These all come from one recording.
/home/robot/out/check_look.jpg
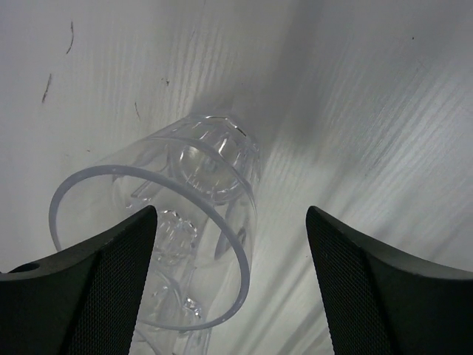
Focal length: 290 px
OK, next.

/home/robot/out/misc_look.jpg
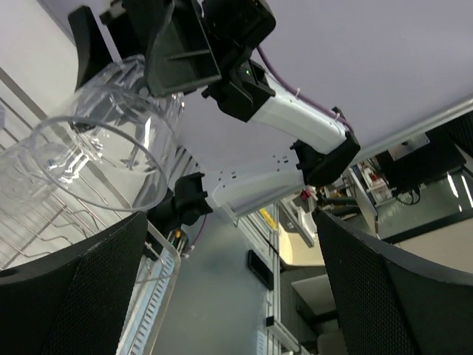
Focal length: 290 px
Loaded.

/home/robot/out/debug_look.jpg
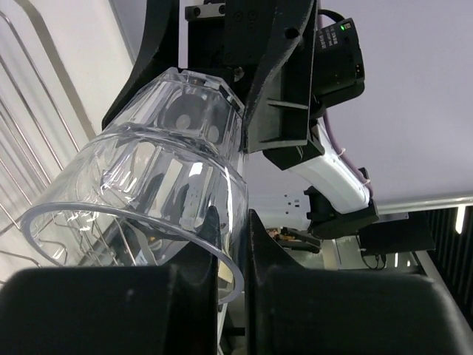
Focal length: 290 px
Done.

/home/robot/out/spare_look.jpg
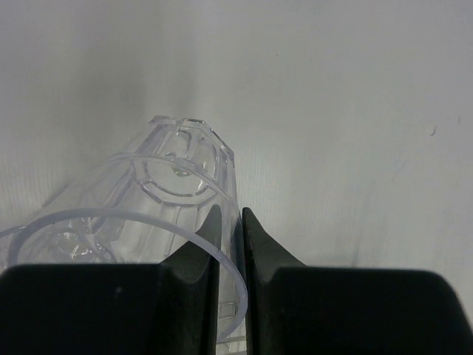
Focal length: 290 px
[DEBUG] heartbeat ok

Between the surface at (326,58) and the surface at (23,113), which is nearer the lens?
the surface at (23,113)
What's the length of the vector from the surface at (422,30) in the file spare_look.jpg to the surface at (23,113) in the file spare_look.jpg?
approx. 0.421 m
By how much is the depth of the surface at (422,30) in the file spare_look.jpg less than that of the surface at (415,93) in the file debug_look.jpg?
0.344 m
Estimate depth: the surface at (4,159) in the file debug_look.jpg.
approx. 0.341 m
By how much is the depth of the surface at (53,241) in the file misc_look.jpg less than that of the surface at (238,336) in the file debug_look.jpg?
3.142 m
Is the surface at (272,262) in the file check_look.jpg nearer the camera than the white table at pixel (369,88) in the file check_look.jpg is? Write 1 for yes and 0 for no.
0
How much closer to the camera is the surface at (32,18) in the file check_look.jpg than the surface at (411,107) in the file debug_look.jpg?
0.525 m
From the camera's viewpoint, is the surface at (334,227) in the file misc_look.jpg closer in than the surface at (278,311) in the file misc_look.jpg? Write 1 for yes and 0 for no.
1
